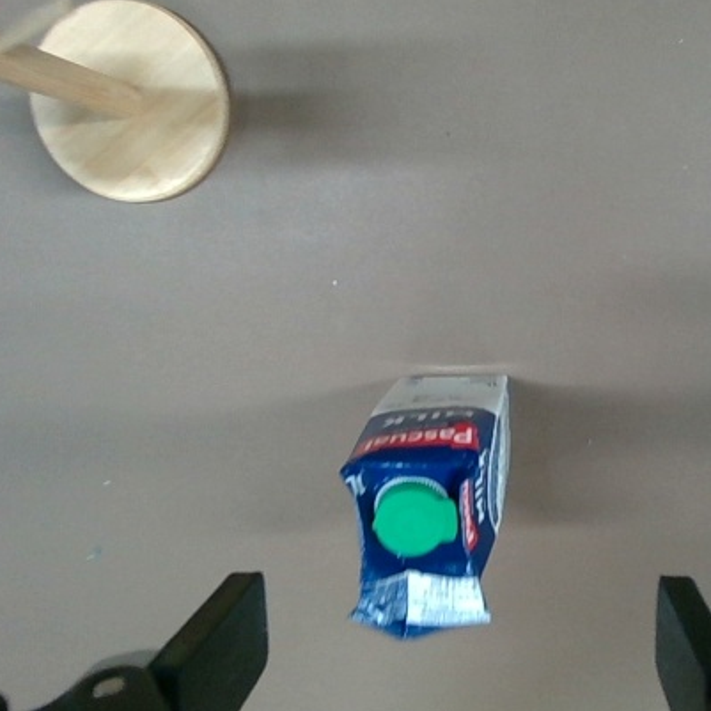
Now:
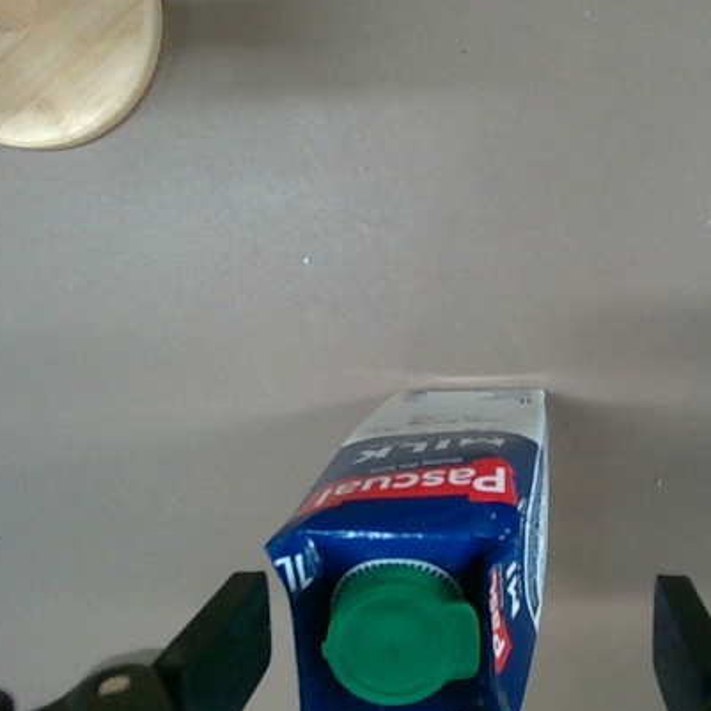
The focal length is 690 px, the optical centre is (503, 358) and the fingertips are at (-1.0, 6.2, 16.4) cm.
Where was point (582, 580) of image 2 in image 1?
[536, 513]
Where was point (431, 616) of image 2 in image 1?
[430, 508]
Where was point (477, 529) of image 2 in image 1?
[455, 462]
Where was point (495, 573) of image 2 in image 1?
[465, 488]
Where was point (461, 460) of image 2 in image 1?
[447, 424]
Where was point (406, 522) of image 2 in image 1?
[416, 458]
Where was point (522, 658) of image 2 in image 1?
[485, 545]
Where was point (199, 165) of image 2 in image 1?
[256, 214]
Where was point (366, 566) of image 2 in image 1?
[394, 482]
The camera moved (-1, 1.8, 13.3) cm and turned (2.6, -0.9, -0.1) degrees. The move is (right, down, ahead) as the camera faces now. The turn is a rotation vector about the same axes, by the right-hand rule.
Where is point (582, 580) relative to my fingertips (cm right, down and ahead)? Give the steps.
Same point in image 1: (536, 513)
Lens distortion: small
Corrected for the turn = (536, 513) rotated by (-2.6, 0.9, 0.1) degrees = (547, 546)
Shift in x = 547 - 582 = -35 px
Pixels from centre = 547 - 503 = 44 px
Depth = (focal length * move right - pixels from centre * move ahead) / shift = (690 * (-1) - 44 * 13.3) / (-35) = (-690 - 585.2) / (-35) = -1275.2 / (-35) = 36.4 cm
Right of the camera = (x - centre x) * depth / focal length = (582 - 503) * 36.4 / 690 = 4.2 cm
Down from the camera = (y - centre y) * depth / focal length = (580 - 358) * 36.4 / 690 = 11.7 cm
Offset = (right, down, depth) - fingertips = (4.2, 11.7, 36.4) - (-1.0, 6.2, 16.4) = (5.2, 5.5, 20.0) cm
Between the fingers? no
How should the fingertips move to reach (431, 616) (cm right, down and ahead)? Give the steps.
Same point in image 1: (430, 508)
Lens distortion: small
Corrected for the turn = (430, 508) rotated by (-2.6, 0.9, 0.1) degrees = (440, 541)
Shift in y = 541 - 616 = -75 px
Pixels from centre = 541 - 358 = 183 px
Depth = (focal length * move down - pixels from centre * move ahead) / shift = (690 * 1.8 - 183 * 13.3) / (-75) = (1242 - 2433.9) / (-75) = -1191.9 / (-75) = 15.9 cm
Right of the camera = (x - centre x) * depth / focal length = (431 - 503) * 15.9 / 690 = -1.7 cm
Down from the camera = (y - centre y) * depth / focal length = (616 - 358) * 15.9 / 690 = 5.9 cm
Offset = (right, down, depth) - fingertips = (-1.7, 5.9, 15.9) - (-1.0, 6.2, 16.4) = (-0.7, -0.3, -0.5) cm
Between the fingers? yes
